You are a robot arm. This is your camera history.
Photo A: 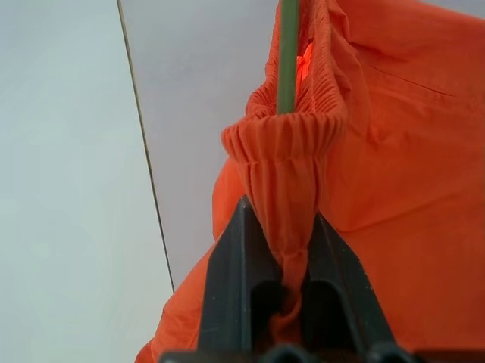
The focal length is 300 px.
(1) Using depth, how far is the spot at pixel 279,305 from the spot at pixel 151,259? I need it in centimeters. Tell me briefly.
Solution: Straight line: 28.3 centimetres.
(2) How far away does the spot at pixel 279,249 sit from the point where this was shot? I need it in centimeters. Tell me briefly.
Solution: 6.5 centimetres.
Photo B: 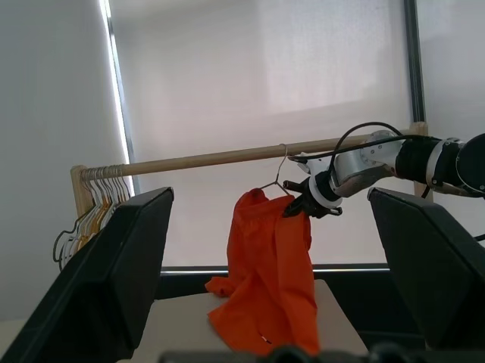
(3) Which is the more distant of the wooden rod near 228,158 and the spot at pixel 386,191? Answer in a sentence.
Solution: The wooden rod near 228,158 is more distant.
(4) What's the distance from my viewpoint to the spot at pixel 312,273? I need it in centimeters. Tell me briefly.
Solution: Roughly 54.0 centimetres from the viewpoint.
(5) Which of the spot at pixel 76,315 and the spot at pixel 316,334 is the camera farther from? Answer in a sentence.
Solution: That would be the spot at pixel 316,334.
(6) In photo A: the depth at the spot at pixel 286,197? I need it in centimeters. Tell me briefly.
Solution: Depth: 6.3 centimetres.
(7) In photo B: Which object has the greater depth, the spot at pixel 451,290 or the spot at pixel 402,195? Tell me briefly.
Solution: Looks like the spot at pixel 402,195.
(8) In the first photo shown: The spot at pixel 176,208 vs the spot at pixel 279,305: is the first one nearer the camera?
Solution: no
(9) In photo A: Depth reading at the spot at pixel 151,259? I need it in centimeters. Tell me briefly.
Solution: Estimated at 31.9 centimetres.
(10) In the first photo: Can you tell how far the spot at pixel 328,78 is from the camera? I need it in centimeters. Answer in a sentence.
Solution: Its depth is about 8.8 centimetres.
